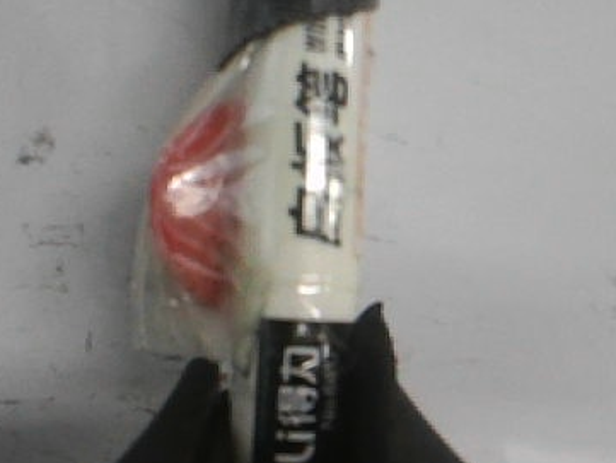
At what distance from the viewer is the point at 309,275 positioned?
10.7 cm

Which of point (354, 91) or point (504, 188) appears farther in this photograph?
point (504, 188)

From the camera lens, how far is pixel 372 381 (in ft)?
0.354

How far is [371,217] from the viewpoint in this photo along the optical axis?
14.3 centimetres

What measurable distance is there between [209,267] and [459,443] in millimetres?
74

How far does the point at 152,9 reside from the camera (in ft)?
0.421

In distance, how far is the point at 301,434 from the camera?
10.5 cm

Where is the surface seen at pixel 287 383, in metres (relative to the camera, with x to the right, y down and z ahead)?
(-0.003, 0.019, 0.106)

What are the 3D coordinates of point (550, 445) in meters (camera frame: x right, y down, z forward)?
(0.046, 0.041, 0.162)

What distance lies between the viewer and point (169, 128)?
13.6 cm

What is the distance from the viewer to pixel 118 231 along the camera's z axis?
0.468 ft

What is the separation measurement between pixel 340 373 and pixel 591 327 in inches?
2.51

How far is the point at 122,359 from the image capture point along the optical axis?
0.500 feet

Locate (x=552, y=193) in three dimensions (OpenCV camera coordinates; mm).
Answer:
(41, -6, 142)

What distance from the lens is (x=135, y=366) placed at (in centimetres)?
15.3

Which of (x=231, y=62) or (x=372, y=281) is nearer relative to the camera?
(x=231, y=62)

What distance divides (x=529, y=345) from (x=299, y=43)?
7.6 centimetres

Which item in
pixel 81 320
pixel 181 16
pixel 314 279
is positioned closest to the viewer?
pixel 314 279

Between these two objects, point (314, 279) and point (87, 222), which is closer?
point (314, 279)

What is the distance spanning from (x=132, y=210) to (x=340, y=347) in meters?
0.051

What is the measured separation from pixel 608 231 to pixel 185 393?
0.079 m

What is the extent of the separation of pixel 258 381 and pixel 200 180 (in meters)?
0.028

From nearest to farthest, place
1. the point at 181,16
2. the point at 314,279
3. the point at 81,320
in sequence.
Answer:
the point at 314,279 → the point at 181,16 → the point at 81,320
